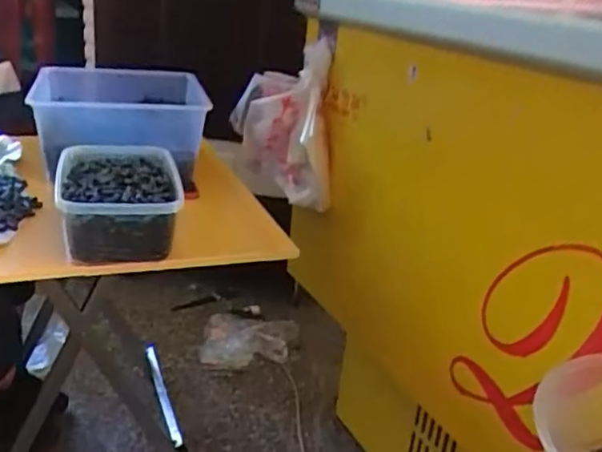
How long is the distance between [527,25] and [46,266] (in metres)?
1.047

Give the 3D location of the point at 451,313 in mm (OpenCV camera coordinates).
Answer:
(342, 199, 1437)

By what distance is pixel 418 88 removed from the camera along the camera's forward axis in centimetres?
101.3

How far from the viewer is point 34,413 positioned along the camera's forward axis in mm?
1096

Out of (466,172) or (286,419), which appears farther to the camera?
(286,419)

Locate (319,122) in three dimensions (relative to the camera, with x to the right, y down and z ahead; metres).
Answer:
(0.031, -0.171, 1.029)

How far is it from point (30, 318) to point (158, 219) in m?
0.704

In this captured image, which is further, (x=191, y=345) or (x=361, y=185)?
(x=191, y=345)

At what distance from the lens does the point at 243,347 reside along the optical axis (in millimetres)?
1386

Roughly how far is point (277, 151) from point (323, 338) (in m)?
0.566

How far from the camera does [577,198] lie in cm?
117.1

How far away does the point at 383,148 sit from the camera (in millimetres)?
1132

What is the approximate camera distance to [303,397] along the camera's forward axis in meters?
1.383

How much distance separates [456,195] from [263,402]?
602mm

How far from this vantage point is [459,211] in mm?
1247

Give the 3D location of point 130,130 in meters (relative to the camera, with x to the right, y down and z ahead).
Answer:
(-0.281, -0.158, 1.015)

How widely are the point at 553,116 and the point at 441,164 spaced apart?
0.674ft

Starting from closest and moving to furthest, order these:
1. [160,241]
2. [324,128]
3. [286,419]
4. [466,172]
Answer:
[160,241], [324,128], [466,172], [286,419]

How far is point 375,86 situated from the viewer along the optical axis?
97.9 centimetres

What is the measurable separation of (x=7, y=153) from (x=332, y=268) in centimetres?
74.2

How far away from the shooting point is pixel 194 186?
3.480 feet

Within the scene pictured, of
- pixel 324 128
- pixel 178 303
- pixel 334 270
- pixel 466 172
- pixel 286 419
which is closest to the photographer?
pixel 324 128

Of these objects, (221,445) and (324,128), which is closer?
(324,128)
